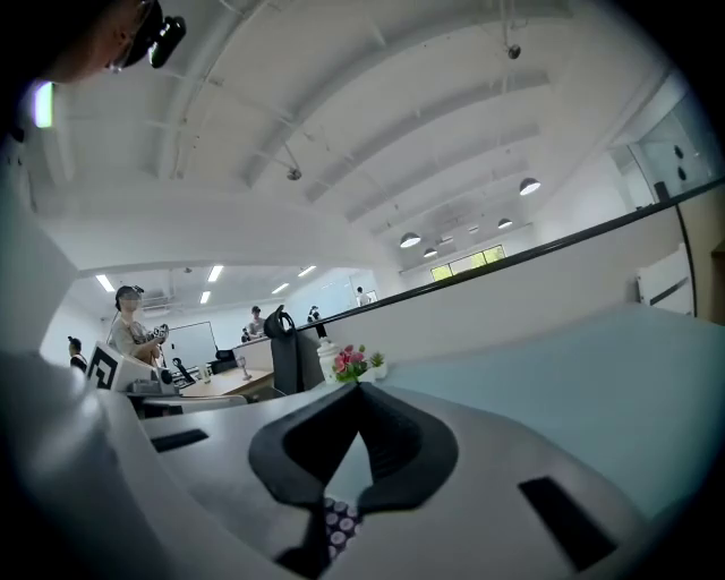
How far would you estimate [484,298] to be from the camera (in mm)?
477

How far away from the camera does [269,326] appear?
92.7 cm

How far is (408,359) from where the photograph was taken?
2.062 ft

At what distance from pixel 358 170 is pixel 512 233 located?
5.295 meters

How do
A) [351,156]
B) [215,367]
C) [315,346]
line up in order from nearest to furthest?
1. [315,346]
2. [215,367]
3. [351,156]

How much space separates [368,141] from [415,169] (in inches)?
55.87

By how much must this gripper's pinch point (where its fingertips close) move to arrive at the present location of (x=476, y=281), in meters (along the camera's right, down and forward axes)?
(0.363, -0.100, 0.379)

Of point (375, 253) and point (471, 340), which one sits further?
point (375, 253)

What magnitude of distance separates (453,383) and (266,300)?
610.5 cm

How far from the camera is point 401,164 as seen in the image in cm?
300.4

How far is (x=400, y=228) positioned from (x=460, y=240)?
81.75 inches

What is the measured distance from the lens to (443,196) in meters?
4.191

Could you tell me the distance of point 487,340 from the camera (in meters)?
0.478

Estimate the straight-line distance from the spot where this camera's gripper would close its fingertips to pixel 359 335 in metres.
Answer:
0.650

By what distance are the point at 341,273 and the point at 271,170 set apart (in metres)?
3.300

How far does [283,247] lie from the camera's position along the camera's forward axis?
272.9cm

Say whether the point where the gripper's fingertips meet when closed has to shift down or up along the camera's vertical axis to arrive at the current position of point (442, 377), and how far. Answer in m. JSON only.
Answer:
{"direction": "down", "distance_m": 0.175}

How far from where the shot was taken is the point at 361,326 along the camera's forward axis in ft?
2.410

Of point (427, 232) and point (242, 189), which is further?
point (427, 232)

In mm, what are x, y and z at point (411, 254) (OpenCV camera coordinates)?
(1701, -1483, 5854)

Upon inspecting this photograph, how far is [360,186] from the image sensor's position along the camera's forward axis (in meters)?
3.387

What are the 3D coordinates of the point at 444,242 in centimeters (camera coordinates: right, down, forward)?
(272.2, -179.2, 532.0)

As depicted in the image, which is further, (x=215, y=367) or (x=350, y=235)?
(x=350, y=235)

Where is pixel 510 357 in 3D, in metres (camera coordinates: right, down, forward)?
(0.402, 0.168, 0.371)

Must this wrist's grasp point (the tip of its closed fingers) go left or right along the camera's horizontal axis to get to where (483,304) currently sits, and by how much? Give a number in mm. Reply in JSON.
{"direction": "right", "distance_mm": 386}

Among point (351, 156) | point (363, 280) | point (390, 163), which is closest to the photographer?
point (351, 156)

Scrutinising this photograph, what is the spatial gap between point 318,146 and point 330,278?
3607mm
